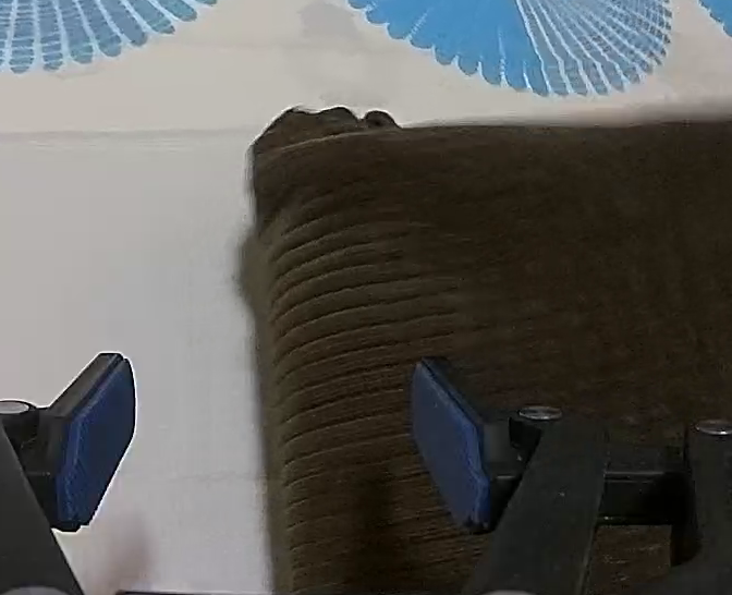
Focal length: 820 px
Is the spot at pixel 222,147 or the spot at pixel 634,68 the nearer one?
the spot at pixel 222,147
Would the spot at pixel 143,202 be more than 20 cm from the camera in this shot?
yes
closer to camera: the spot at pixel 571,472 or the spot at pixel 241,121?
the spot at pixel 571,472
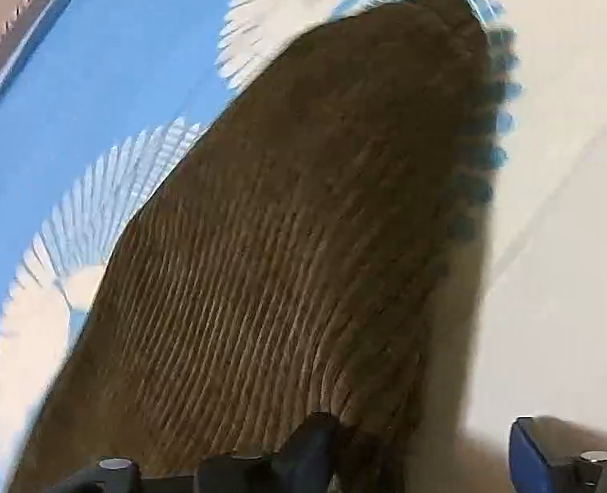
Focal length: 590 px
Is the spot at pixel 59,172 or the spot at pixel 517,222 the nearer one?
the spot at pixel 517,222
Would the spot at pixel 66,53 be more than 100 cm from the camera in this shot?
no
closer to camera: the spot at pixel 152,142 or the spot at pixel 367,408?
the spot at pixel 367,408
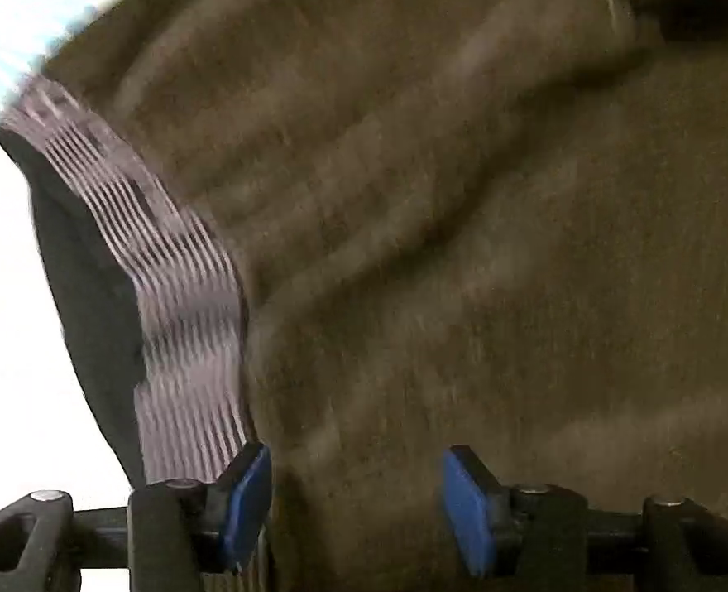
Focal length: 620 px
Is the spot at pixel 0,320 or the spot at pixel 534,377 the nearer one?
the spot at pixel 534,377
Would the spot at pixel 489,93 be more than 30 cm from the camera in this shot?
no
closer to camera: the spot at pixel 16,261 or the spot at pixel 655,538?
the spot at pixel 655,538
